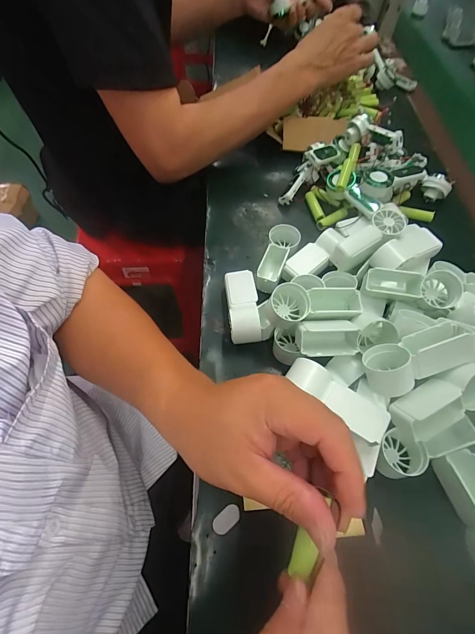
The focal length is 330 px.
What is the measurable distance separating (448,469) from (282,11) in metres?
0.747

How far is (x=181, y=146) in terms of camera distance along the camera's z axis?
1.548 feet

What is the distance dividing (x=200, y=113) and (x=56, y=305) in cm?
34.8

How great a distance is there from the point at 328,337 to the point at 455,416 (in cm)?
12.8

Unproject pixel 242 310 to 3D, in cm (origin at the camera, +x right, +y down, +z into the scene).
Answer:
(0.5, -0.7, 35.8)

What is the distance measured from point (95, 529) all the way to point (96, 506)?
1.6 centimetres

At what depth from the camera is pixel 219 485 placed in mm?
198

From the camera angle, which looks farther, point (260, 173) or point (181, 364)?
point (260, 173)

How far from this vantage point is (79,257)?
0.317 m

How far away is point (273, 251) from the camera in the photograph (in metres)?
0.415

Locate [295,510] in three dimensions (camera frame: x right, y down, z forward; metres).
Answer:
(0.030, 0.102, 0.174)

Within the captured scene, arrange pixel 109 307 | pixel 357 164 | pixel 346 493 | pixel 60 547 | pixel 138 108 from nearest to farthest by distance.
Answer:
pixel 346 493
pixel 60 547
pixel 109 307
pixel 138 108
pixel 357 164

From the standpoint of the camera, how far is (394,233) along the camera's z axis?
382 millimetres

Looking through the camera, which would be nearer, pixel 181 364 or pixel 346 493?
pixel 346 493

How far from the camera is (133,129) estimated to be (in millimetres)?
442

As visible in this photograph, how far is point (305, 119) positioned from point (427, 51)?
47.2cm

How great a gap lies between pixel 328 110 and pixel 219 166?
208 mm

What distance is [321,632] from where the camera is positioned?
0.153 metres

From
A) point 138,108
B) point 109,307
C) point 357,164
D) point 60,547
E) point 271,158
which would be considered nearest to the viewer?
point 60,547

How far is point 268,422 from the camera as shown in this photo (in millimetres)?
183

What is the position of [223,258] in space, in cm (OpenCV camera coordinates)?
(-1.8, -7.8, 44.0)

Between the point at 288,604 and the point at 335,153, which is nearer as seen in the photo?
the point at 288,604

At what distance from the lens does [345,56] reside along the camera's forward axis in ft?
1.651
